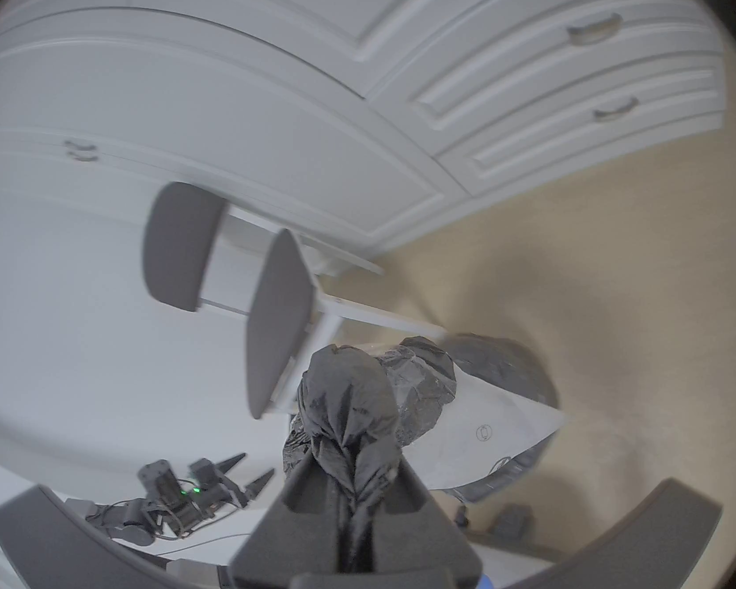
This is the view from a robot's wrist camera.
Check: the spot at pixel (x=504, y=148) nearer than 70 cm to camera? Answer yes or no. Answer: yes
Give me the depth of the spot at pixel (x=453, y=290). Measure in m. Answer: around 0.64 m
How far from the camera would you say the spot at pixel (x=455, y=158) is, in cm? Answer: around 45 cm
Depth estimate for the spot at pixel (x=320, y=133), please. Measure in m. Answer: around 0.40 m
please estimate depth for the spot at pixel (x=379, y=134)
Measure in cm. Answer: around 40 cm
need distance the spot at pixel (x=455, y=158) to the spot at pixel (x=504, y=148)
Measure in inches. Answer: around 4 in
